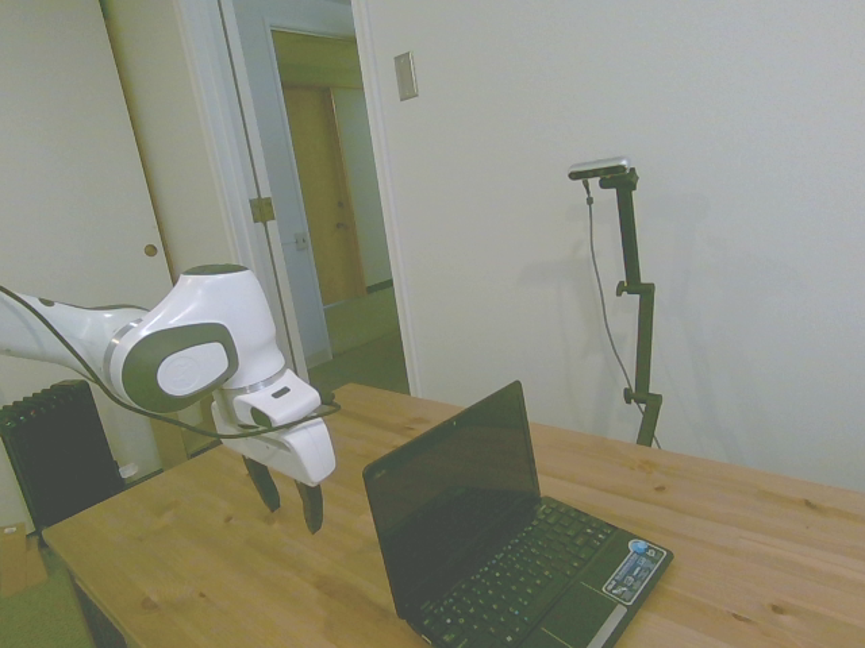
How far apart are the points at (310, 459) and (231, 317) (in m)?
0.18
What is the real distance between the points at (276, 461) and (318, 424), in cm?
8.2
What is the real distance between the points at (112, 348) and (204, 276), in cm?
11.1
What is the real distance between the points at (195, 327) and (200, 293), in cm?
3.9
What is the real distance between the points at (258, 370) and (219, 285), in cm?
10.4
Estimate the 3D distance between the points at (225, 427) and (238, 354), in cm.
17.5
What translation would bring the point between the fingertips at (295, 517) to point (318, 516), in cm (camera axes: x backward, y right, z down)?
3.7, 3.8, -1.5
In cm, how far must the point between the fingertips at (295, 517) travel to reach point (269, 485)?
5.6
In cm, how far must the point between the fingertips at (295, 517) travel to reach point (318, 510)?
6.0
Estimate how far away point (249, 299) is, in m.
0.57
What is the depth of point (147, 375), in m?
0.50
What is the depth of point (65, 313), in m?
0.55
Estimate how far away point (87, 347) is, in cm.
55.4
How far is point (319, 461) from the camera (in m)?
0.60
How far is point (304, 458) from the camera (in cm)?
58.4
